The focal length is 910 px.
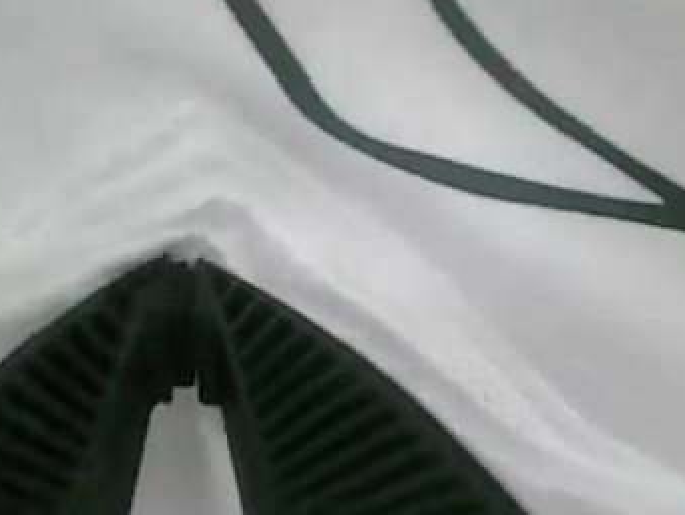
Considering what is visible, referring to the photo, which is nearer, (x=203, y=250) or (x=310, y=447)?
(x=310, y=447)

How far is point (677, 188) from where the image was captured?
127mm

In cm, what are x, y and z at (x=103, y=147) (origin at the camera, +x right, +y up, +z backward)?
(-3.1, 1.4, -11.5)

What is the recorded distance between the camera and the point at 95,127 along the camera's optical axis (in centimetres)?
11.5

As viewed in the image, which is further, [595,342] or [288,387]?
[595,342]

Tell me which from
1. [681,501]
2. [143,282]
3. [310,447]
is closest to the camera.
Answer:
[310,447]

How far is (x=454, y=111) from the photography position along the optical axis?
0.392ft

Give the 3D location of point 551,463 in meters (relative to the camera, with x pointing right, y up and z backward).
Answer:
(0.029, -0.029, -0.136)

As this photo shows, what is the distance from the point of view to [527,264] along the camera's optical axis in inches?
5.05

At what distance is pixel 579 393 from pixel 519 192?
1.23 inches

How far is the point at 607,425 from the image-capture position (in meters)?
0.138

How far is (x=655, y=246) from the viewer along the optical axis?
0.130m

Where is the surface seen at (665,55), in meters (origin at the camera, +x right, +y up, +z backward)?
(0.041, 0.026, -0.119)

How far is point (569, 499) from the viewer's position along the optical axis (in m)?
0.137

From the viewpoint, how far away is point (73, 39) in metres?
0.110

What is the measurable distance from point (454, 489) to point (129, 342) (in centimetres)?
4.1

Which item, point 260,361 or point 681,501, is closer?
point 260,361

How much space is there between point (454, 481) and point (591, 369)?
4.6 centimetres

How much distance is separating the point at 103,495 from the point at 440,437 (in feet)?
0.119

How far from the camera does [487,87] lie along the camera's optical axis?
11.9 cm

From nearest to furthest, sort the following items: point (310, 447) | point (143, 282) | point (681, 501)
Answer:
point (310, 447), point (143, 282), point (681, 501)

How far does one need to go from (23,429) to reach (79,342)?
0.049 ft

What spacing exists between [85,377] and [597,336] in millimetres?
71
